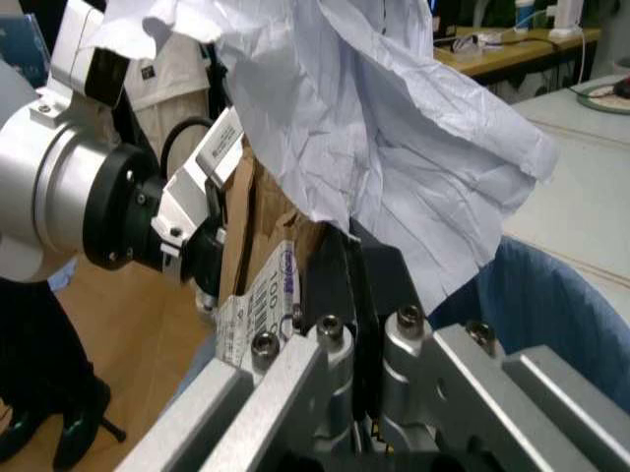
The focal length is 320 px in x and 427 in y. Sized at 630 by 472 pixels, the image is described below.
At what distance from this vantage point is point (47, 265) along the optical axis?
24.1 centimetres

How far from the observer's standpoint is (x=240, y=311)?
5.58 inches

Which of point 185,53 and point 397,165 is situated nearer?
point 397,165

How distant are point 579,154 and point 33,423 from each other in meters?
1.981

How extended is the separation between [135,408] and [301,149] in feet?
4.992

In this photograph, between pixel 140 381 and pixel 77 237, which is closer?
pixel 77 237

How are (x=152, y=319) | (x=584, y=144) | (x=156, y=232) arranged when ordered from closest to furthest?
(x=156, y=232) < (x=584, y=144) < (x=152, y=319)

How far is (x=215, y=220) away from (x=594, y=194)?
555 mm

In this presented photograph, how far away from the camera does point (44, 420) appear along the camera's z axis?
1.374 m

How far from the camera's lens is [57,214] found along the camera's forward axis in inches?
8.57

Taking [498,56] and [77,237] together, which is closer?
[77,237]

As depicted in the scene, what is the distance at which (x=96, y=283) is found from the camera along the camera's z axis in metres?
2.069

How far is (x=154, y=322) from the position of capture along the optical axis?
5.569 ft

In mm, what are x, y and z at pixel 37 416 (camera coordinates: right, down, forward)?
(-1189, 581, 1377)

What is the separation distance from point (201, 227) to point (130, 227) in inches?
2.27

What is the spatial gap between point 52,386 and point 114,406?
0.254m

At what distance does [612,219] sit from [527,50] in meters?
1.208

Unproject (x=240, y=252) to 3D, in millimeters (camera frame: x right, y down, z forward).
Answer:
(-35, 5, 157)

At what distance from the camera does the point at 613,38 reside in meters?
2.229

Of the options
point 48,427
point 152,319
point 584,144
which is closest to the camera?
point 584,144

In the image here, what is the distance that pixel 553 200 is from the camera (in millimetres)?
481

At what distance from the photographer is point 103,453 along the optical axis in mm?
1206

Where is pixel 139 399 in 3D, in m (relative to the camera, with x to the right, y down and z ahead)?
(-0.736, 0.518, 1.357)
